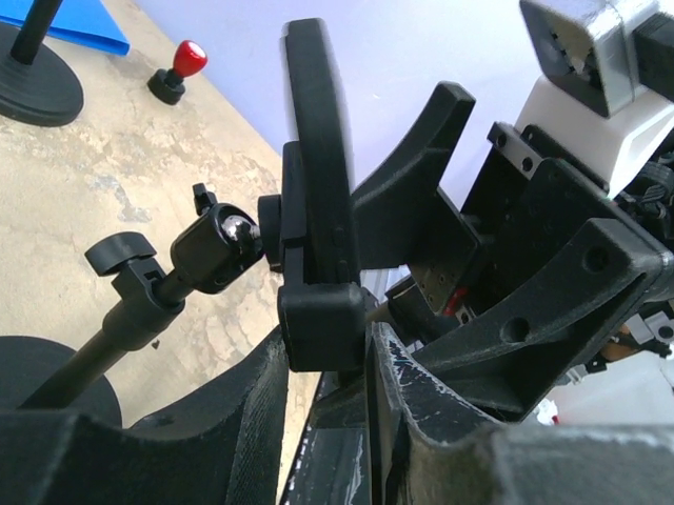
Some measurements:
Measured point to point, the surface at x=279, y=73 and the surface at x=51, y=167 are 44.0 cm apart.
Seen from the camera, the surface at x=439, y=53 lies at a depth of 67.6 cm.
Depth comparison of the surface at x=500, y=152 and the surface at x=51, y=167: the farther is the surface at x=51, y=167.
The range from the camera to the surface at x=39, y=255 is 33.3 cm.
The surface at x=279, y=73 lies at roughly 73.9 cm from the camera.
The surface at x=519, y=167 lies at roughly 18.5 cm from the camera.
